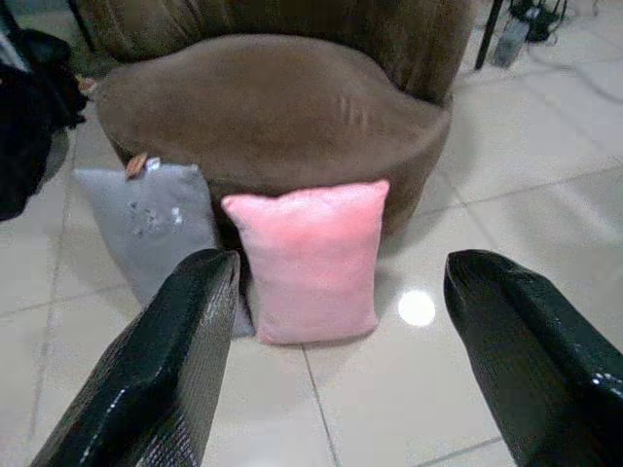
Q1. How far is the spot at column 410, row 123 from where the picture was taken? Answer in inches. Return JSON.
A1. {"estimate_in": 30.9}

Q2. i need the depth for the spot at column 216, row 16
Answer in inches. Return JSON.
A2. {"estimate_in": 38.3}

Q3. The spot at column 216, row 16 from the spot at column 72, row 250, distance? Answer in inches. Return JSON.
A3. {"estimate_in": 28.1}

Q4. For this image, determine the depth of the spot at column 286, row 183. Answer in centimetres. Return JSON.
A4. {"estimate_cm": 70.8}

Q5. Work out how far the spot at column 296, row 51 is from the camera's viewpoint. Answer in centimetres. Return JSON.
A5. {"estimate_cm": 91.7}

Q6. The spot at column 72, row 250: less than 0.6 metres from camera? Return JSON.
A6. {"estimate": false}

